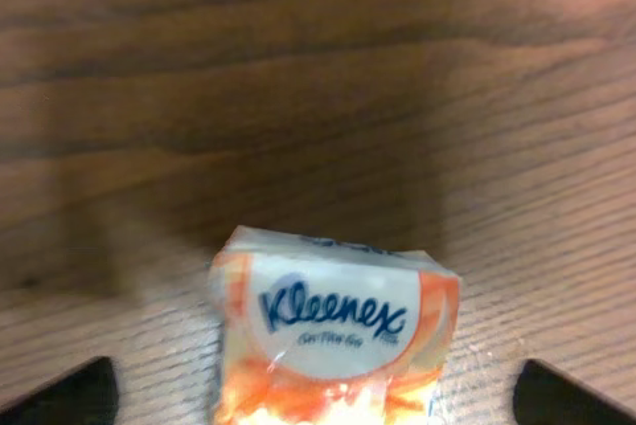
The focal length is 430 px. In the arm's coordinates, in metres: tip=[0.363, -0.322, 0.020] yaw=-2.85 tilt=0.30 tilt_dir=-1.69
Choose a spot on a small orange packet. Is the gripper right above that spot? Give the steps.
Small orange packet: at (340, 309)
Going straight down, the gripper lands at: (308, 383)
Error right in the picture ~ 0.005 m
Error up in the picture ~ 0.020 m
Picture right, in the arm's axes = (cos(yaw), sin(yaw)) = (cos(-2.85), sin(-2.85)) = (-0.958, -0.287)
Picture up, in the arm's axes = (-sin(yaw), cos(yaw)) = (0.287, -0.958)
Move = error right * picture right + error up * picture up = 0.005 * (-0.958, -0.287) + 0.020 * (0.287, -0.958) = (0.001, -0.021) m
Target = tip + move = (0.363, -0.322) + (0.001, -0.021) = (0.364, -0.343) m
Distance to move = sqrt(0.001**2 + (-0.021)**2) = 0.021 m
Lined up (within 0.02 m)? 0.021 >= 0.02, so no
